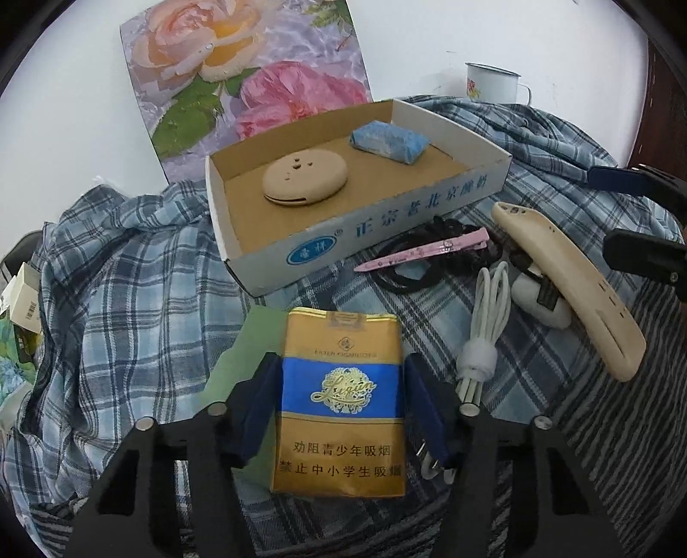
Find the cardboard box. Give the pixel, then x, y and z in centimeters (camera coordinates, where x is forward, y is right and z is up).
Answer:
(386, 223), at (16.2, 2.7, 4.2)

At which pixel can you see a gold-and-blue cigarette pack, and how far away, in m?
(341, 399), 0.099 m

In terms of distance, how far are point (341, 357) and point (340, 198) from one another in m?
0.15

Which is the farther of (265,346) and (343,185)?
(343,185)

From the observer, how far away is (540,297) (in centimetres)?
11.4

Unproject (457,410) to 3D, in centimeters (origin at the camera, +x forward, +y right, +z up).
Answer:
(7.3, 3.7, -3.9)

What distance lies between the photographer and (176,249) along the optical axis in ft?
0.67

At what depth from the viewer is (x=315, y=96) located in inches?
10.58

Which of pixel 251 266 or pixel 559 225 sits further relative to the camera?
pixel 559 225

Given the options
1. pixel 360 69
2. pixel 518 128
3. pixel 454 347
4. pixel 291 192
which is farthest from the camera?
pixel 360 69

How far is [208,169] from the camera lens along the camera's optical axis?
0.20m

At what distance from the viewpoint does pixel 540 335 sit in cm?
12.2

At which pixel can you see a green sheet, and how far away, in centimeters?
(240, 339), 13.7 centimeters

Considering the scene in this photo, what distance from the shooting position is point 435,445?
0.07 m

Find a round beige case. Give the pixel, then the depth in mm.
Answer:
(305, 183), 206 mm

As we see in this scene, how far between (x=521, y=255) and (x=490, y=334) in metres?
0.06

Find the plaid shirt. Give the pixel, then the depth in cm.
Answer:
[129, 279], 17.5 cm

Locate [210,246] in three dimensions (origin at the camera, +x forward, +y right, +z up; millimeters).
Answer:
(198, -110, 36)

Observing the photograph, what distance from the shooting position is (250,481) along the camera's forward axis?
9.3 centimetres

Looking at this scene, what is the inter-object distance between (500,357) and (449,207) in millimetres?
117

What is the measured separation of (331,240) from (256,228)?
0.08 metres

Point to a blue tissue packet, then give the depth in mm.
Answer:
(388, 141), 230 mm

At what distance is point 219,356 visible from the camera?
0.13 metres
